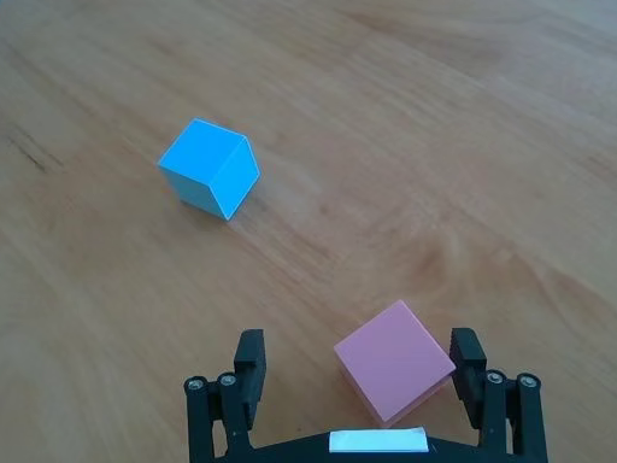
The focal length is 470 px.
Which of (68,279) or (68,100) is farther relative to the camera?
(68,100)

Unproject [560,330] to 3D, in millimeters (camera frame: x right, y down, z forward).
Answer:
(102, 40, 187)

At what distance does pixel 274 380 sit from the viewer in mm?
192

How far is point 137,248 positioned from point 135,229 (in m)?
0.01

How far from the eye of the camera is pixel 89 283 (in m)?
0.22

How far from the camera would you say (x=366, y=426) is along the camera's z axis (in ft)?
0.59

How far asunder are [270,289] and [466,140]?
4.90 inches

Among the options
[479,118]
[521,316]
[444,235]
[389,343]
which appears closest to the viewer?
[389,343]

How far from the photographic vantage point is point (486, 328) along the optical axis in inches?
7.54

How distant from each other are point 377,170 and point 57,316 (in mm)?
164

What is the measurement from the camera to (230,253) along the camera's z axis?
22.3 cm

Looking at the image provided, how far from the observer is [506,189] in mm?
221

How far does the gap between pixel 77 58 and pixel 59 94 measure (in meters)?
0.03

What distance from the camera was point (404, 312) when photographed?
16.8 cm

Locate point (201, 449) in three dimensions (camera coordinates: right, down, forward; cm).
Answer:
(-2.8, 5.7, 12.7)

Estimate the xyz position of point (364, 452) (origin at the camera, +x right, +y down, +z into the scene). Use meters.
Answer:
(0.012, 0.048, 0.104)

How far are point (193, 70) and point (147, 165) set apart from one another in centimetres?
7.2

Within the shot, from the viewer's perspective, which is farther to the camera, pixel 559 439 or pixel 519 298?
pixel 519 298

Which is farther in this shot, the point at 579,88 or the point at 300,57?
the point at 300,57

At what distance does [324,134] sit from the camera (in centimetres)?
25.1

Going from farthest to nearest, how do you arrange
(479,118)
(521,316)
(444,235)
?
1. (479,118)
2. (444,235)
3. (521,316)

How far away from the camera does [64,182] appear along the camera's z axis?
10.06 inches

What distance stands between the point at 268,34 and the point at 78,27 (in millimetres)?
134
